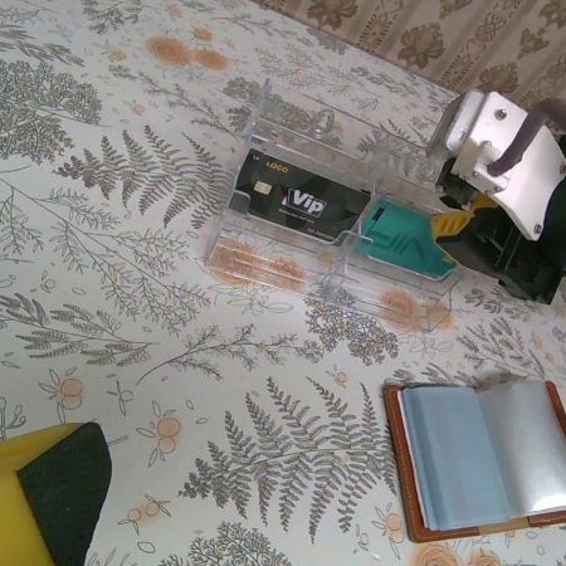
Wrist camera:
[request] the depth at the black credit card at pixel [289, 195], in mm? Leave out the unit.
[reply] 349
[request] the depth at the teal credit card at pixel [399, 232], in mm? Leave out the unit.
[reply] 372
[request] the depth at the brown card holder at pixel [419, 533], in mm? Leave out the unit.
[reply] 311
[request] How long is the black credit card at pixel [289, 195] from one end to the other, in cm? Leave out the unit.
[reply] 9.1
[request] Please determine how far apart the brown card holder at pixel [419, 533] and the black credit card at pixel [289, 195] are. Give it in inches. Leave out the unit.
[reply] 9.5
